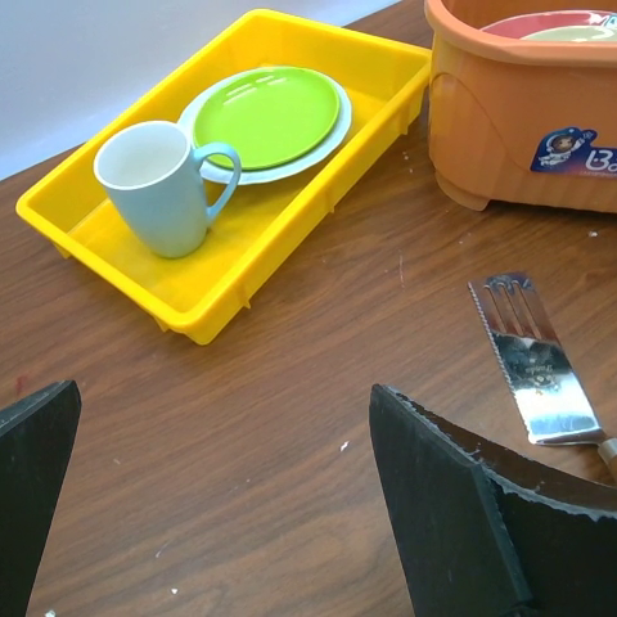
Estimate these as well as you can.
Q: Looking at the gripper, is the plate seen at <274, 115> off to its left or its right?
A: Right
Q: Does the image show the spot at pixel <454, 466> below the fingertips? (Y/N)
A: Y
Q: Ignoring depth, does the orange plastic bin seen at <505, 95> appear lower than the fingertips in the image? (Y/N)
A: N
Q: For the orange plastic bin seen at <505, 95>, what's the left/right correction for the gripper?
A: Right: 18.2cm
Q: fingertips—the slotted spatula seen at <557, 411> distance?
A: 29.8cm
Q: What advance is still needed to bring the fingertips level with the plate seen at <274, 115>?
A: 40.4cm
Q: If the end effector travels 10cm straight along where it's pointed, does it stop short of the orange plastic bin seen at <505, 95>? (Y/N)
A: Y
